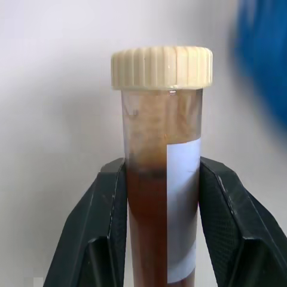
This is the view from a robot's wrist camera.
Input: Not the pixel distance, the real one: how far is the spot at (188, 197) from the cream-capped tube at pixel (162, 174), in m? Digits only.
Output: 0.013
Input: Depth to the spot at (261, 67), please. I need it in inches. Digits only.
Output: 5.7
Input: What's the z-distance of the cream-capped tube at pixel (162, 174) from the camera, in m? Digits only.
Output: 0.080
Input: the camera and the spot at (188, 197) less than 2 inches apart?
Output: no
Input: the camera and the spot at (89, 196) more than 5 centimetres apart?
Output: yes
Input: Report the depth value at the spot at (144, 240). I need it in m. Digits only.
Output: 0.089
